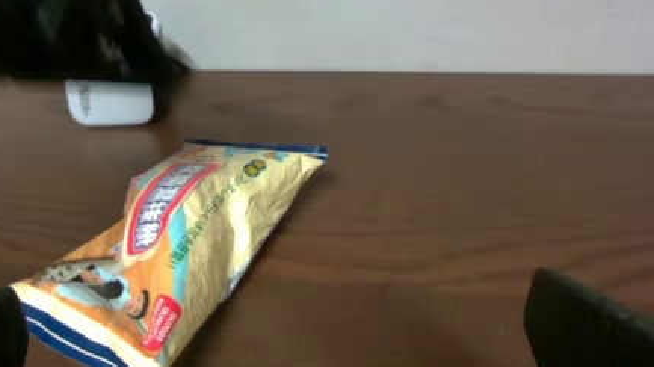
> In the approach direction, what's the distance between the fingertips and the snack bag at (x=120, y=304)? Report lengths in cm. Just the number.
11
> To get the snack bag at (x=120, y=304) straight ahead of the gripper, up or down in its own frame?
down
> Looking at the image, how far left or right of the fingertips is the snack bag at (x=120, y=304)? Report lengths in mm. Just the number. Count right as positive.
-69
